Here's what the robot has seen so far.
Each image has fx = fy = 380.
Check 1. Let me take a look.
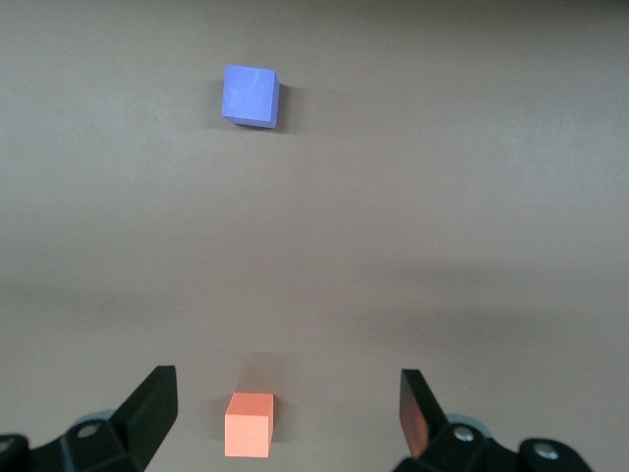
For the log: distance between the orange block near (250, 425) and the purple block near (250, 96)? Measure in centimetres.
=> roughly 43.7 centimetres
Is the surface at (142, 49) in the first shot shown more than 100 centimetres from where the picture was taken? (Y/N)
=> N
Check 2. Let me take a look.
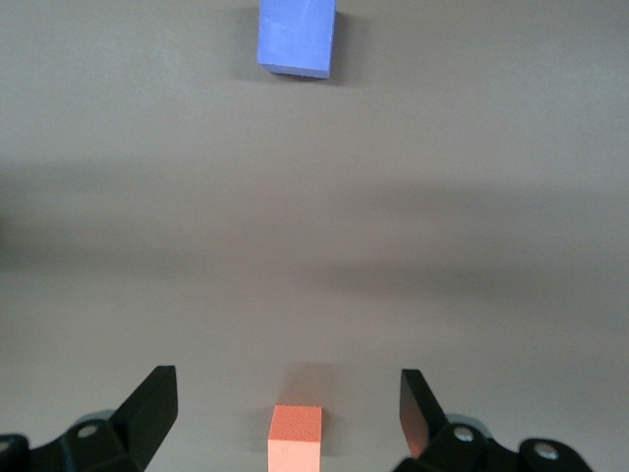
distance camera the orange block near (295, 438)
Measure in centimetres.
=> roughly 44.2 centimetres
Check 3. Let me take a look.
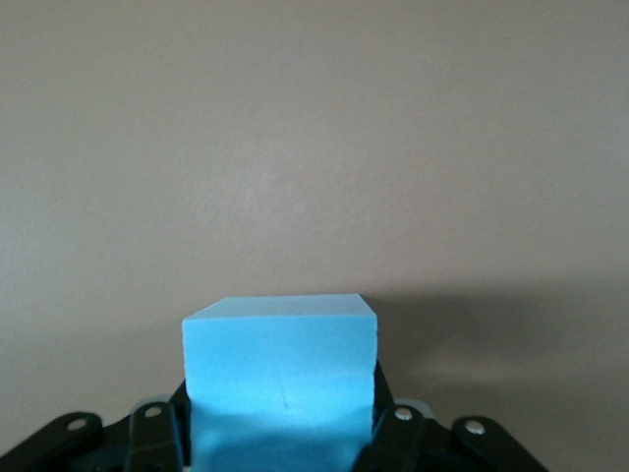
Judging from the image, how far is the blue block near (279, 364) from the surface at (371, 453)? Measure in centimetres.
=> roughly 4.0 centimetres
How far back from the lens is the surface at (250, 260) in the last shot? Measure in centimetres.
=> roughly 18.8 centimetres
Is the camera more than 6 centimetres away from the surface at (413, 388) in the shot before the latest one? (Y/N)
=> Y
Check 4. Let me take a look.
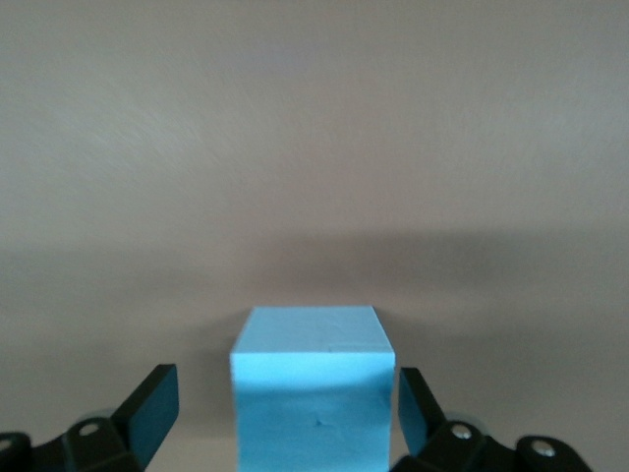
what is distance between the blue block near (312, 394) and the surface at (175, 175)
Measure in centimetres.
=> roughly 12.6 centimetres
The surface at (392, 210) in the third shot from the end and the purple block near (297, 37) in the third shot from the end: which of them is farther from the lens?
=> the surface at (392, 210) in the third shot from the end
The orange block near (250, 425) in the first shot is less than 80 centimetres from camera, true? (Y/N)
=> Y
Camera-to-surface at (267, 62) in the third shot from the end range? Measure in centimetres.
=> roughly 31.7 centimetres
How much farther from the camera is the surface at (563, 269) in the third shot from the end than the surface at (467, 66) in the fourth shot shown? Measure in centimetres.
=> 23.2 centimetres
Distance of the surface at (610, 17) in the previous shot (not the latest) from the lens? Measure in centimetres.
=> roughly 17.3 centimetres
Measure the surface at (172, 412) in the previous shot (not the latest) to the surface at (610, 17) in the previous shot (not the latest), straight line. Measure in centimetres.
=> roughly 24.2 centimetres
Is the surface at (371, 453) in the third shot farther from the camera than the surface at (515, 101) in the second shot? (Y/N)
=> N
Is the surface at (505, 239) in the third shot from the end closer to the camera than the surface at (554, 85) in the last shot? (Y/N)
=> N
